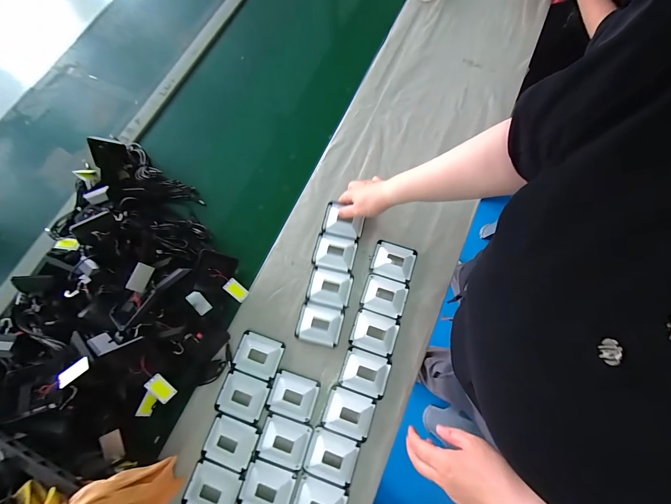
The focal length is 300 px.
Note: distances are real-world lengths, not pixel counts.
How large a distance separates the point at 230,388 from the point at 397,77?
2.474ft

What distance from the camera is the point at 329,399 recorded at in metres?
0.512

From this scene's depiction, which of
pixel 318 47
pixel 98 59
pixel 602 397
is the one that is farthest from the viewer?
pixel 318 47

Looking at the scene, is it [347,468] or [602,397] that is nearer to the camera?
[602,397]

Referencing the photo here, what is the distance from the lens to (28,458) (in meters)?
0.398

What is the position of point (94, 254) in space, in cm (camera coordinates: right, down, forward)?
(-38.9, 0.4, 49.0)

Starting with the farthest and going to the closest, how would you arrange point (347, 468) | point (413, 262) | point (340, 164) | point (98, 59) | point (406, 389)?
point (98, 59) → point (340, 164) → point (413, 262) → point (406, 389) → point (347, 468)

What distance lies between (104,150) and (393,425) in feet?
2.509

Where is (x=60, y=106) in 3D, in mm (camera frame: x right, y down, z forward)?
(-683, -360, 755)

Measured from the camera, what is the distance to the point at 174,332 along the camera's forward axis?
48.7cm

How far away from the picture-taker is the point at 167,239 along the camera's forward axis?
23.17 inches

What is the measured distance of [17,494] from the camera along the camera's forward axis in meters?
0.396

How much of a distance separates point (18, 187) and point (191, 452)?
69.1cm

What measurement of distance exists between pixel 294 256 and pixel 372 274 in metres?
0.156

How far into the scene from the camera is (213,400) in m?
0.517

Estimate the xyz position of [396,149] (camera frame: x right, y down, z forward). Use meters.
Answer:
(0.135, -0.225, 0.667)

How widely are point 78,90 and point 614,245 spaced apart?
1.109 meters

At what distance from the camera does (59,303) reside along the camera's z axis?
21.70 inches

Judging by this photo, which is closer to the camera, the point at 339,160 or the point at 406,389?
the point at 406,389

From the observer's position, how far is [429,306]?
1.900 feet

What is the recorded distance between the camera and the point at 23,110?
738 mm

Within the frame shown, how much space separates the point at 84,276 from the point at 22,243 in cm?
28.0

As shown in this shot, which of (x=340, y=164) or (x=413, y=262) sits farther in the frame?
(x=340, y=164)
